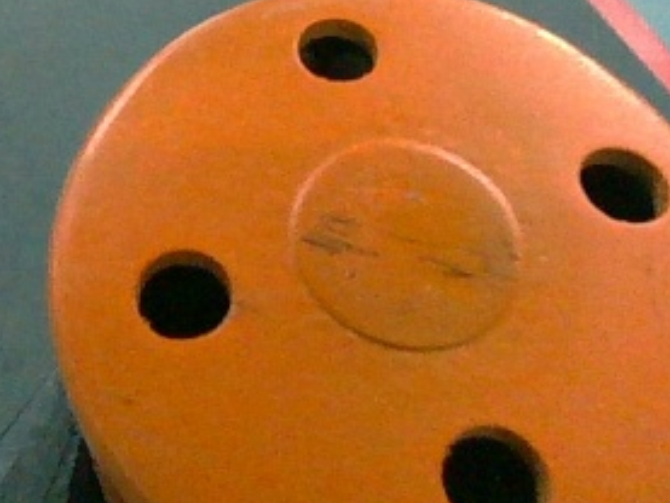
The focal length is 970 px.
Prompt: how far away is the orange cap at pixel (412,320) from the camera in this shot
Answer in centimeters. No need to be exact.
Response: 7 cm

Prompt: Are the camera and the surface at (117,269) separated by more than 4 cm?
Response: yes

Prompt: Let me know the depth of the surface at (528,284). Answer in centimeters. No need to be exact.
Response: 7 cm

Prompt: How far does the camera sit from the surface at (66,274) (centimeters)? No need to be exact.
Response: 7 cm

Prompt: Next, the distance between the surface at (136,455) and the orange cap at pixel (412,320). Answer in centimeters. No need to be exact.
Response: 2 cm

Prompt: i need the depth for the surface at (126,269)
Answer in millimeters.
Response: 65 mm

